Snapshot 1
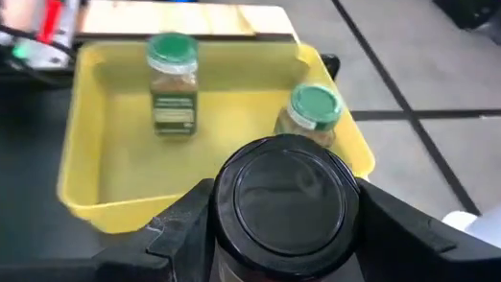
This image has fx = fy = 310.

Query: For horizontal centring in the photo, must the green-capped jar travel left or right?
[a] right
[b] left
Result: [a]
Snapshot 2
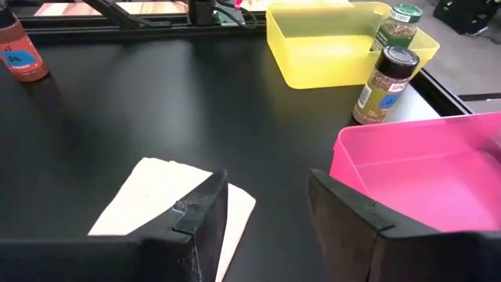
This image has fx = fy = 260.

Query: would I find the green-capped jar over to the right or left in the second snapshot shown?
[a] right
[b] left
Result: [a]
